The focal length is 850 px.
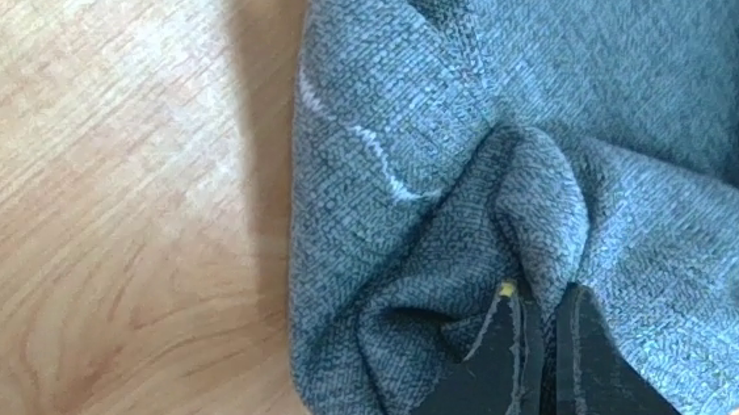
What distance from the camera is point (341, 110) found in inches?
5.64

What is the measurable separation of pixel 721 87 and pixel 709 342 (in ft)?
0.243

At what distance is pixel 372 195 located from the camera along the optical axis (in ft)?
0.486

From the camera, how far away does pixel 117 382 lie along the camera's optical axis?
14.1 cm

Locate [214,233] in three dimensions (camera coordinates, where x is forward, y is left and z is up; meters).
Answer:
(0.145, 0.024, -0.004)

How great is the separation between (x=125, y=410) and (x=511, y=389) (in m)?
0.071

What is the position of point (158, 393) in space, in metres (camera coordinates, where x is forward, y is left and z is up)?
(0.145, 0.032, -0.029)

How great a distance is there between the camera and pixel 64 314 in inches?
5.37

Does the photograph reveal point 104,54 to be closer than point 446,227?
Yes

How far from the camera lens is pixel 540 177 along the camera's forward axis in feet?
0.485

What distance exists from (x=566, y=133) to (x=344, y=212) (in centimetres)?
5.5

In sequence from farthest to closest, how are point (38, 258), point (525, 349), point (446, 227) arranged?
point (446, 227) → point (38, 258) → point (525, 349)

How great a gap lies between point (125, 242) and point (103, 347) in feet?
0.053

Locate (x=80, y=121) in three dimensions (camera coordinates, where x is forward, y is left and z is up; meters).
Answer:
(0.133, 0.040, 0.012)

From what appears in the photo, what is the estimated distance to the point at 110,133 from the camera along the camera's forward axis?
0.136m

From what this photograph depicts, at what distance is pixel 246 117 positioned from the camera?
5.71 inches

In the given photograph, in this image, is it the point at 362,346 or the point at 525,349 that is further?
the point at 362,346

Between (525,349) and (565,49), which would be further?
(565,49)

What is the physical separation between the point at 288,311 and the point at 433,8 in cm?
5.8

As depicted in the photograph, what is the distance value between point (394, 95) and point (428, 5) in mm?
19

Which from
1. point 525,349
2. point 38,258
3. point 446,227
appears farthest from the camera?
point 446,227

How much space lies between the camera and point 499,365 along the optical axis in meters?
0.104

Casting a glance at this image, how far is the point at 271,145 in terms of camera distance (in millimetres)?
148
